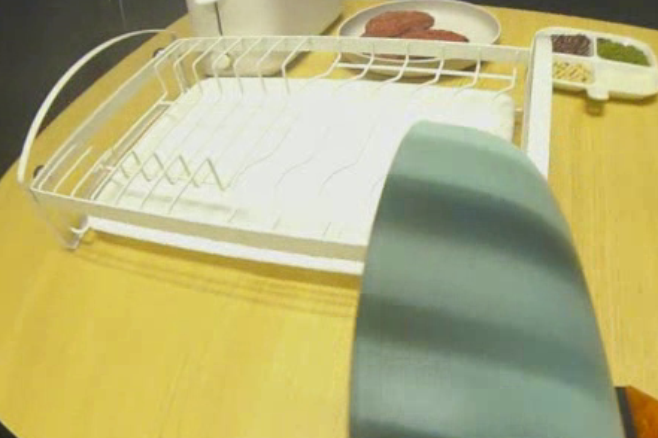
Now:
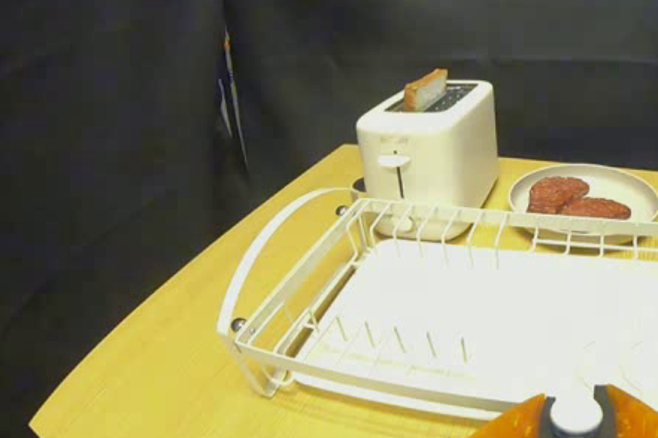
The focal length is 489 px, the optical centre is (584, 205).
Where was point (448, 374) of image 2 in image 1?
[226, 214]
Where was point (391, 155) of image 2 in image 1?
out of view
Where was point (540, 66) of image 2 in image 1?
out of view
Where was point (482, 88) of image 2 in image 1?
out of view
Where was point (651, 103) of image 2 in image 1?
out of view
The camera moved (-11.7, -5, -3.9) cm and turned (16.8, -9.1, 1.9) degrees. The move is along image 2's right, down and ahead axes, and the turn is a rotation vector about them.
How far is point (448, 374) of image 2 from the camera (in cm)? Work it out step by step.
Match in image 1: (226, 214)
Lens distortion: too large to triangulate
Depth ≈ 37.9 cm
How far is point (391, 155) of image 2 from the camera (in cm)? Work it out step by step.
Match in image 1: out of view, so can't triangulate
Depth ≈ 49.4 cm
